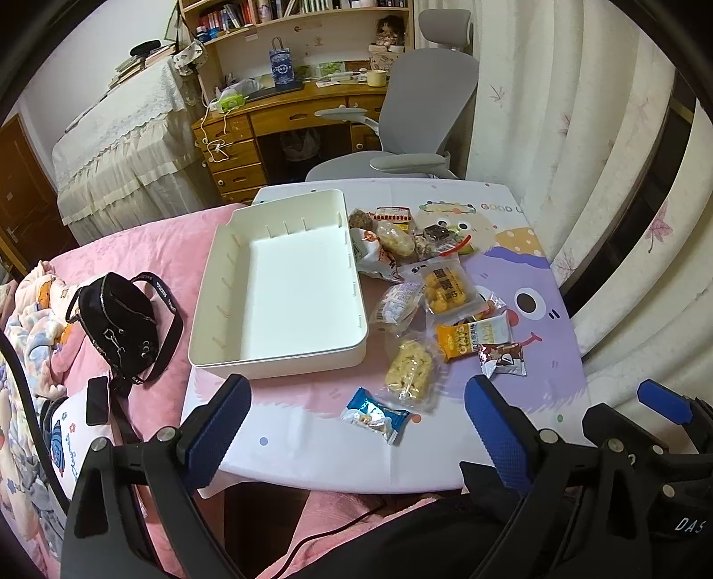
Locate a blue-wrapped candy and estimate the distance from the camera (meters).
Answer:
(374, 414), 0.34 m
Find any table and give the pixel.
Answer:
(311, 463)
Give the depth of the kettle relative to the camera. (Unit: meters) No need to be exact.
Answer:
I can't answer that: there isn't a kettle in the photo.
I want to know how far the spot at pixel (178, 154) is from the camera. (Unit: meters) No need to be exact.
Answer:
The depth is 1.12 m.
